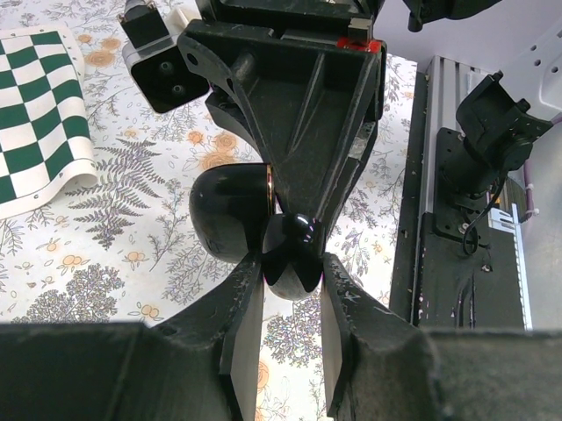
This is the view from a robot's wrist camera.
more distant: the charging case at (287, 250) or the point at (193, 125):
the point at (193, 125)
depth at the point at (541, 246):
46.7 cm
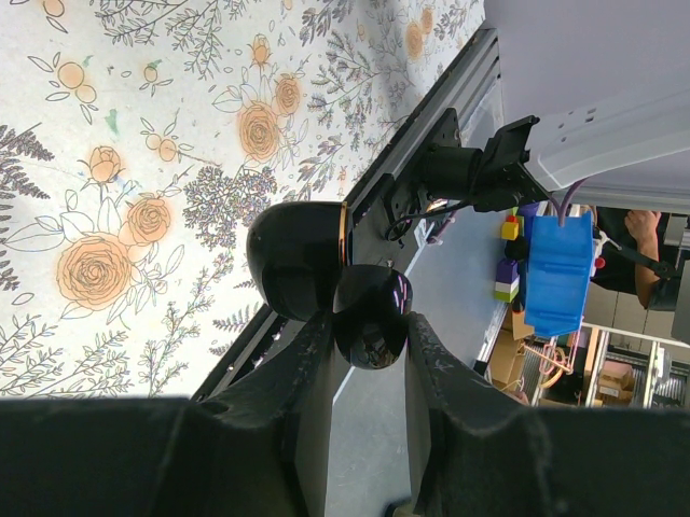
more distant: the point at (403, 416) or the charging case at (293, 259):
the point at (403, 416)
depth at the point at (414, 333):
12.0 cm
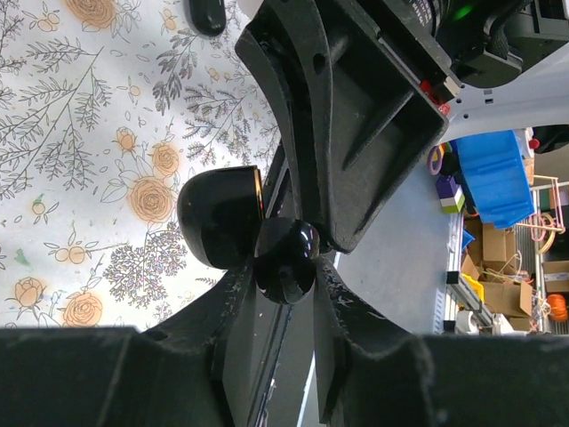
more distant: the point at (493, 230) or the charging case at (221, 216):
the point at (493, 230)
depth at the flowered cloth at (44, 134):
28.0 cm
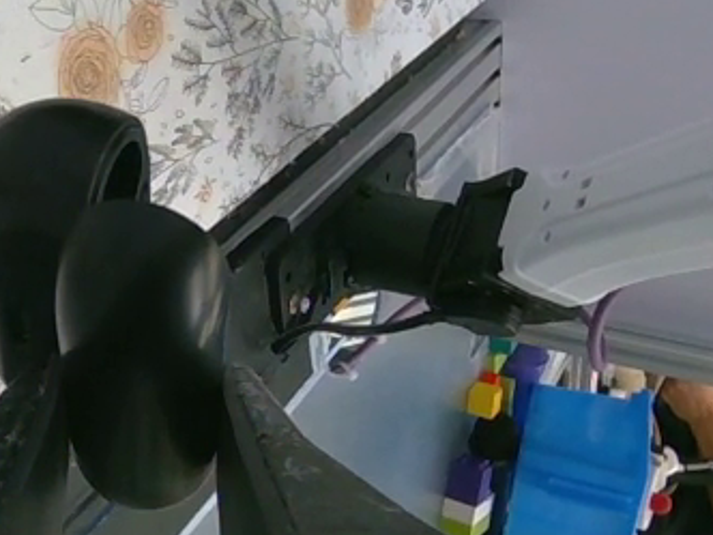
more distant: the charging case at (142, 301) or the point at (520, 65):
the point at (520, 65)
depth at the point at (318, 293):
58.7 cm
